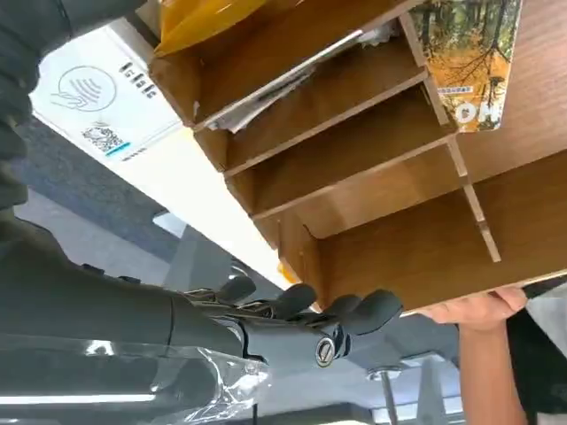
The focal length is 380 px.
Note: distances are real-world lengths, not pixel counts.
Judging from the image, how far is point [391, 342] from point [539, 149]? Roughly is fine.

3269 mm

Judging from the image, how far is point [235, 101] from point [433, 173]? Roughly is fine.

119 mm

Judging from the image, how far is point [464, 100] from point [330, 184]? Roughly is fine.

83 mm

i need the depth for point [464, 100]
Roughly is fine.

190 mm

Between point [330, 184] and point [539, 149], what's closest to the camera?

point [330, 184]

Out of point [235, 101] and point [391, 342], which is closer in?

point [235, 101]

